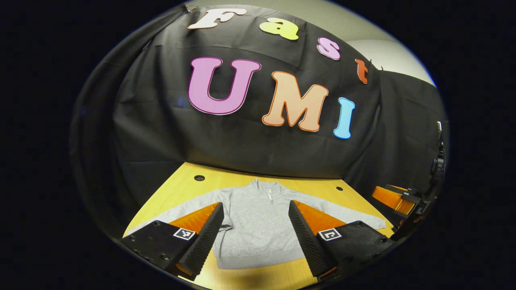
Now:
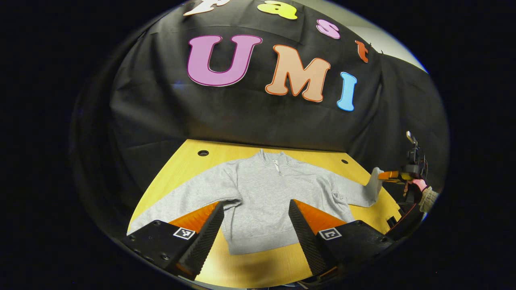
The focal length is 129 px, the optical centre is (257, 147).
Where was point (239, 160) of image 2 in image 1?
[233, 188]
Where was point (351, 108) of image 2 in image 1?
[348, 135]
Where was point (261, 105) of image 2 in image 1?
[257, 135]
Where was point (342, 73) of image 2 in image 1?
[339, 99]
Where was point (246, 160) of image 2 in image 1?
[240, 188]
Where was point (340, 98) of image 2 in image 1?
[337, 125]
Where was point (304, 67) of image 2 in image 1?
[301, 96]
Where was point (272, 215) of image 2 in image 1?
[260, 239]
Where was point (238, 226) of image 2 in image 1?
[227, 247]
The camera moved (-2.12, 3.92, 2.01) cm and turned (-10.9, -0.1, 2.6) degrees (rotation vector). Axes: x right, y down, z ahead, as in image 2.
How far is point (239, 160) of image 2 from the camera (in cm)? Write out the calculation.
In image 1: (233, 188)
Lens distortion: too large to triangulate
Depth ≈ 55.1 cm
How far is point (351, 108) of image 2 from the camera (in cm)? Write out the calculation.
In image 1: (348, 135)
Lens distortion: too large to triangulate
Depth ≈ 59.3 cm
